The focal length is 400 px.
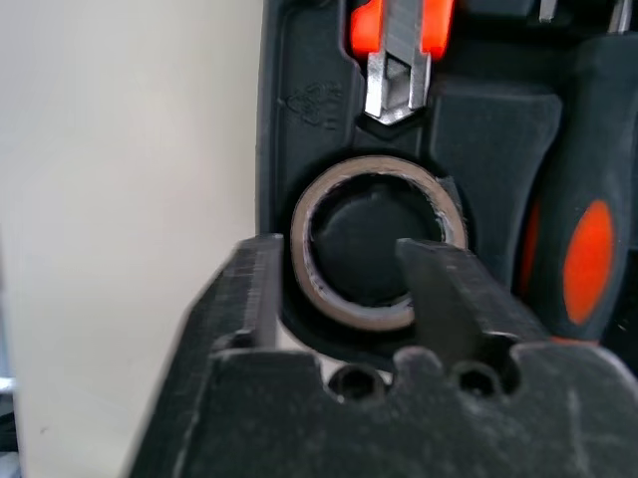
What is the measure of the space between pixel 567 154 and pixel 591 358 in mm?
75

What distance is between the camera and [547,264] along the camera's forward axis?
11.3 cm

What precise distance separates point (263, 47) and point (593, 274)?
116mm

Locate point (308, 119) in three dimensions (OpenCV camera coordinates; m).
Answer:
(-0.001, -0.035, 0.116)

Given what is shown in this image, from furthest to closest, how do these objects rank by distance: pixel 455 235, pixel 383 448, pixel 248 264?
pixel 455 235
pixel 248 264
pixel 383 448

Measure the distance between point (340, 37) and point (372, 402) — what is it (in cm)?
10.3

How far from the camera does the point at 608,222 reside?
11.1cm

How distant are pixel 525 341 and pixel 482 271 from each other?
0.067ft

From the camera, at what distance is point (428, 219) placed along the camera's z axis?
117 millimetres

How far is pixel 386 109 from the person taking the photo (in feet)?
0.385

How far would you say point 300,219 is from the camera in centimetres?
11.3

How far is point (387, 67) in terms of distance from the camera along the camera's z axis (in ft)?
0.388

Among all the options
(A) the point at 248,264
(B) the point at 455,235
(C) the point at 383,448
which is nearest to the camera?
(C) the point at 383,448

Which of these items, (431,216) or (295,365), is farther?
(431,216)

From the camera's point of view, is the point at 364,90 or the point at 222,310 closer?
the point at 222,310

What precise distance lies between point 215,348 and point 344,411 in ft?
0.081

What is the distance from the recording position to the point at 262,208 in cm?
11.6

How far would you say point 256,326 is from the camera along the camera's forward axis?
68 millimetres

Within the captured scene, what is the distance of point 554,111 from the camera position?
11.4cm

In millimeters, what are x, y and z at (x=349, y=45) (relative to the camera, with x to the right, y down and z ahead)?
(11, -58, 118)

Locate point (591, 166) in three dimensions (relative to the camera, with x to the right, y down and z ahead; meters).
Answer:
(0.080, -0.020, 0.112)

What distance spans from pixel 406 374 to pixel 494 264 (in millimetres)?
69

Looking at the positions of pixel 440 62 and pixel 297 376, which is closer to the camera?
pixel 297 376
